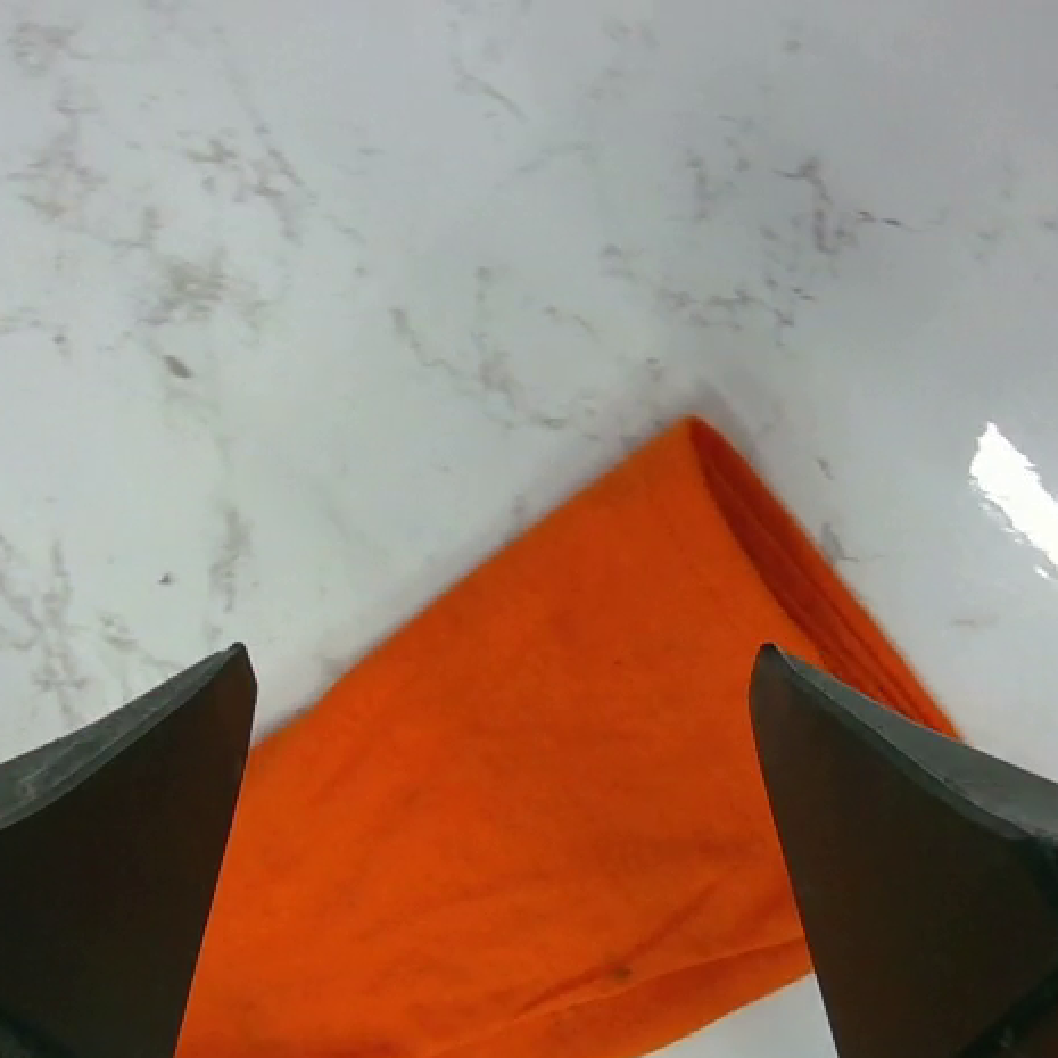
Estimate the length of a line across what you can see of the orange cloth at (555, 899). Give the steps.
Actual size ≈ 16.2 cm
Opposite edges: (368, 655), (665, 1041)
Size in the image = √((665 - 368)² + (1041 - 655)²) = 487 px
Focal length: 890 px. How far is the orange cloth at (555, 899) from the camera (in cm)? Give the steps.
Distance = focal length · actual size / size in the image = 890 · 16.2 / 487 = 29.6 cm
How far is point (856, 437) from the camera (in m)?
0.235
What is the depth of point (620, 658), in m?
0.269
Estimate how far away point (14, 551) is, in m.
0.367
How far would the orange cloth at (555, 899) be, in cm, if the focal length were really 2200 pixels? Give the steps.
Distance = focal length · actual size / size in the image = 2200 · 16.2 / 487 = 73.2 cm
